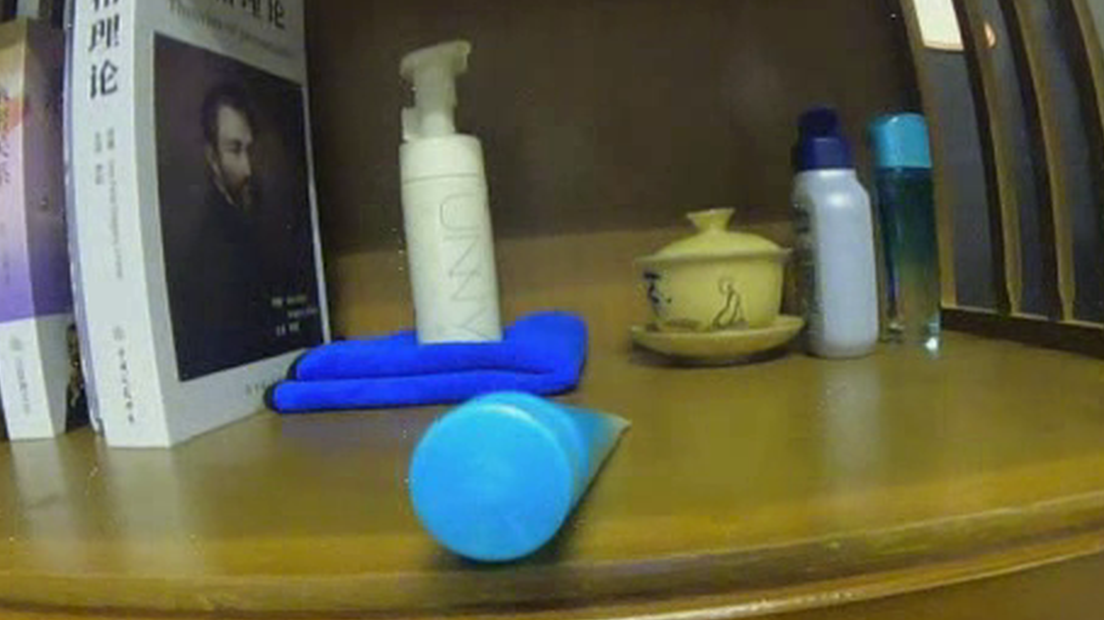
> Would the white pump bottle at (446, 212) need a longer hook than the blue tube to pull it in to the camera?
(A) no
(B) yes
B
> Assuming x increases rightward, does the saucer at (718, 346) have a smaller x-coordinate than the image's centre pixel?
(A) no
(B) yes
A
